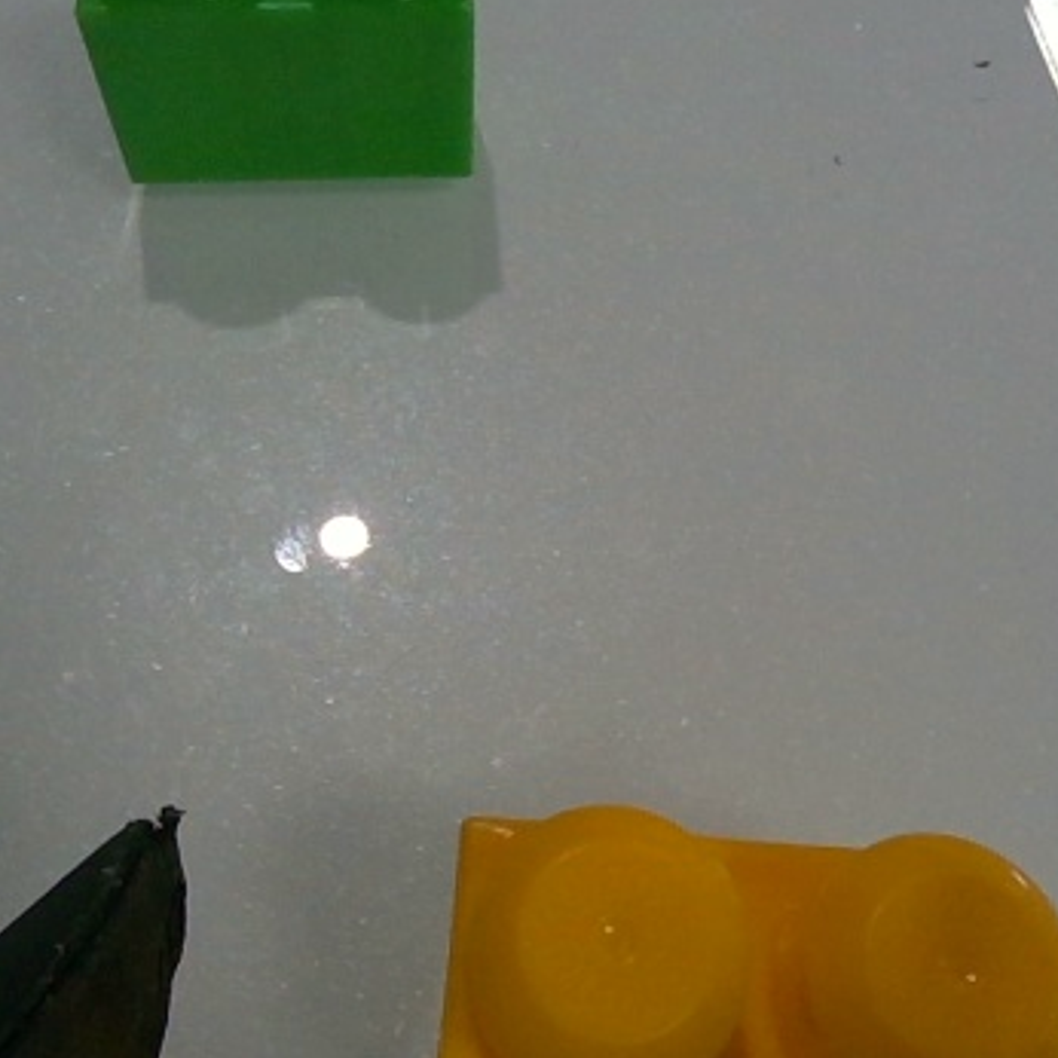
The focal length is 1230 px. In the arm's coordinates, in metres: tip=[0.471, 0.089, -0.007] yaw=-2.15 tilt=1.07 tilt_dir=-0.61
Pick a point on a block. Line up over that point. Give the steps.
Block: pixel (668, 986)
Where the gripper would land: (610, 866)
Gap right in the picture ≈ 0.006 m
Gap up in the picture ≈ -0.011 m
Picture right, in the arm's axes = (cos(yaw), sin(yaw)) = (cos(-2.15), sin(-2.15)) = (-0.547, -0.837)
Picture up, in the arm's axes = (-sin(yaw), cos(yaw)) = (0.837, -0.547)
Move = gap right × picture right + gap up × picture up = 0.006 × (-0.547, -0.837) + (-0.011) × (0.837, -0.547) = (-0.012, 0.001) m
Goal = tip + move = (0.471, 0.089) + (-0.012, 0.001) = (0.459, 0.090) m
Distance to move = √((-0.012)² + 0.001²) = 0.012 m
Lined up before moving (within 0.02 m)? 0.012 < 0.02, so yes
